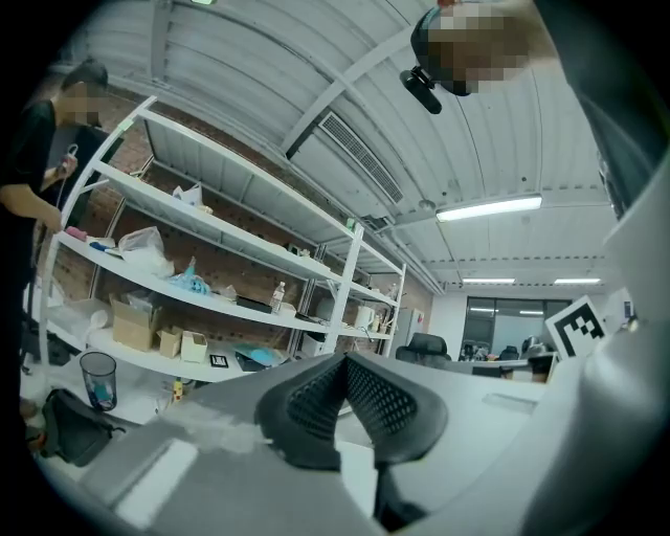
- closer to viewer point (348, 124) vs point (412, 289): point (348, 124)
- point (432, 257) range from camera (m): 3.16
- distant one of point (467, 344), the shelves seen at (209, 263): point (467, 344)
